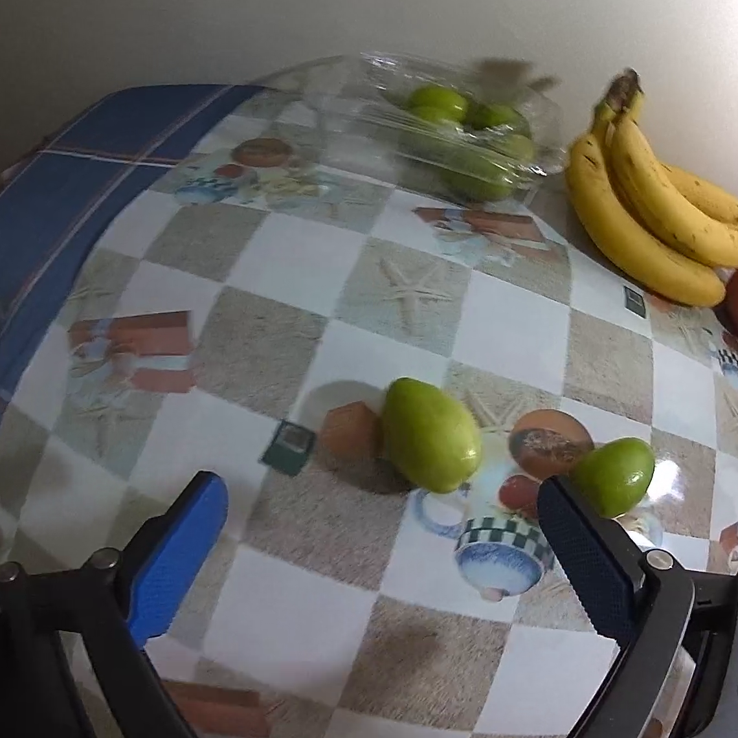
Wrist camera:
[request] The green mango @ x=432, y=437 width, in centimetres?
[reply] 4.6 cm
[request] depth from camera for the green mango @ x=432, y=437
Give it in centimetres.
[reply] 15.3 cm
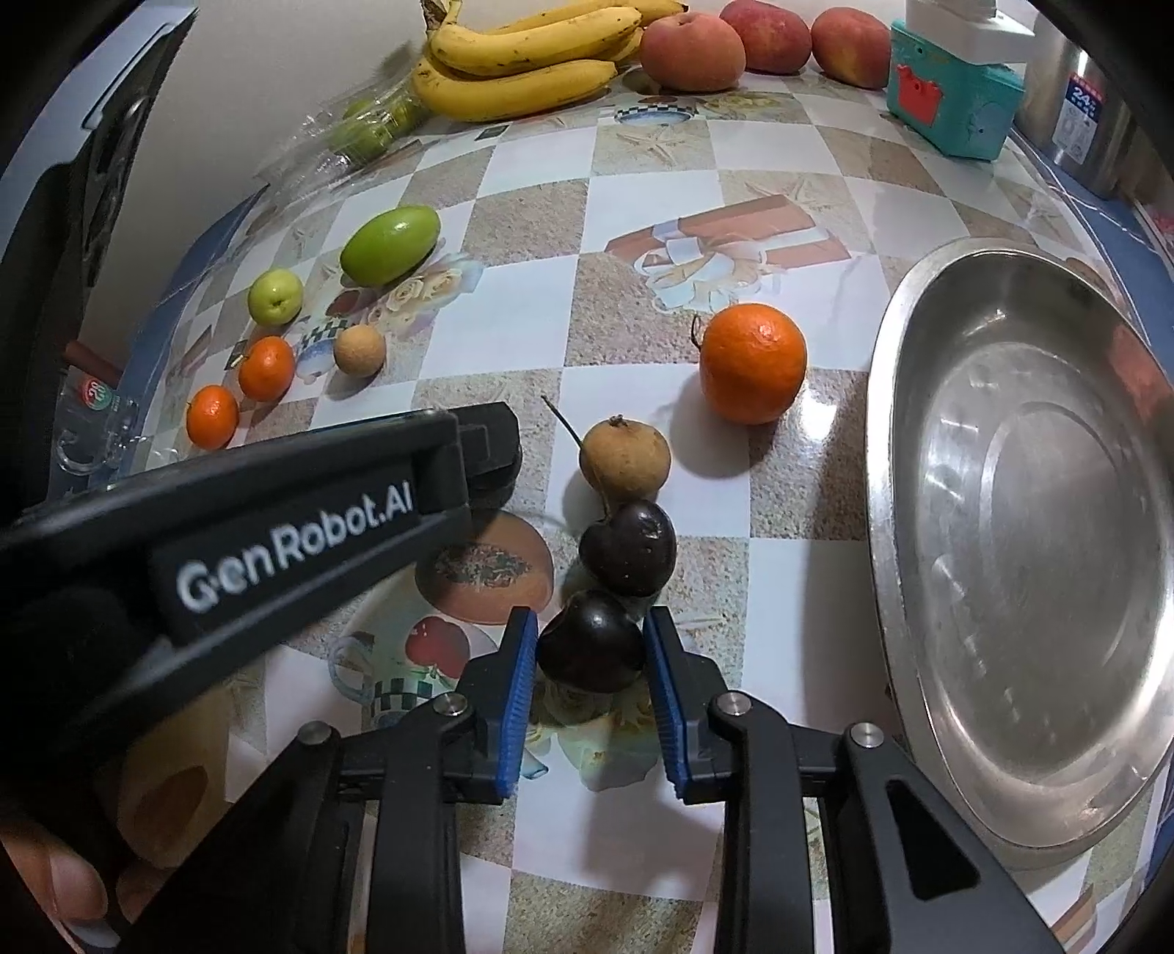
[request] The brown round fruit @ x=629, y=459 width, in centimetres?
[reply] 2.6 cm
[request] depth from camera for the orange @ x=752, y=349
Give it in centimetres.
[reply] 11.0 cm
